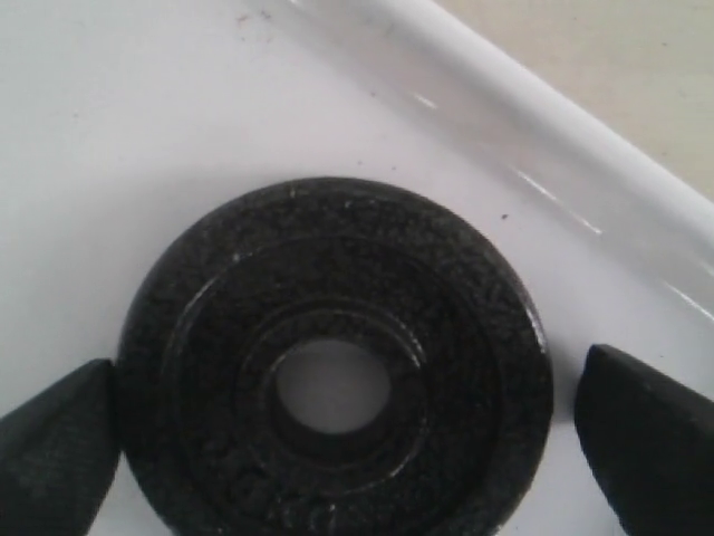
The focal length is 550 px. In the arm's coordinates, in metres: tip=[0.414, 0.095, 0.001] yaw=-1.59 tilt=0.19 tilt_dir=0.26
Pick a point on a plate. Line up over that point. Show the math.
Plate: at (468, 335)
Going straight down, the gripper lands at: (362, 391)
Offset right in the image ≈ 0.023 m
Offset up in the image ≈ 0.015 m
Image right, in the arm's axes = (cos(yaw), sin(yaw)) = (cos(-1.59), sin(-1.59)) = (-0.019, -1.000)
Image up, in the arm's axes = (-sin(yaw), cos(yaw)) = (1.000, -0.019)
Move = offset right · image right + offset up · image up = 0.023 · (-0.019, -1.000) + 0.015 · (1.000, -0.019) = (0.015, -0.023) m
Goal = tip + move = (0.414, 0.095) + (0.015, -0.023) = (0.429, 0.072) m
Length of the move = √(0.015² + (-0.023)²) = 0.027 m
Already lined up (within 0.02 m)? 0.027 ≥ 0.02, so no
